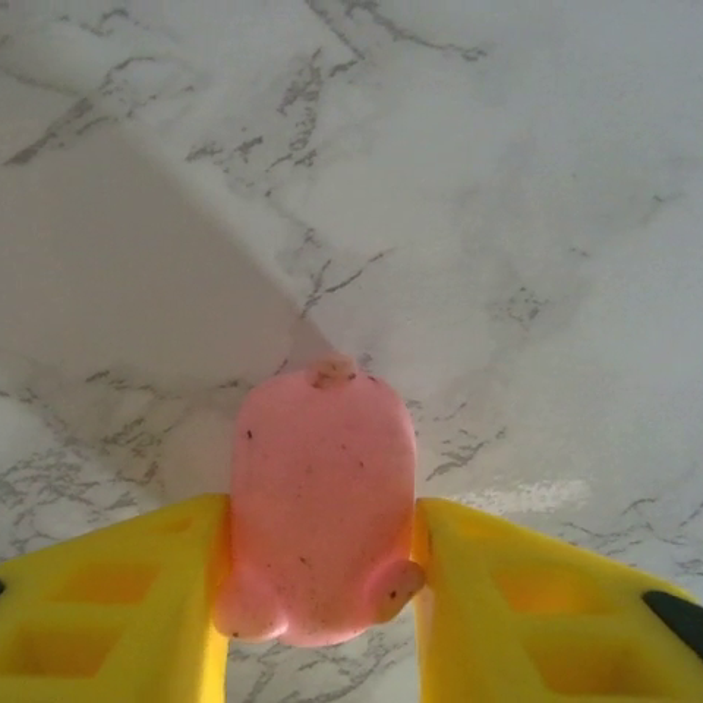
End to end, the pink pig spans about 1.7 inches.
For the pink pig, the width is 1.1 inches.
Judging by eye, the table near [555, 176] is 4.0 inches from the camera.
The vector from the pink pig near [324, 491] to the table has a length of 2.7 inches.
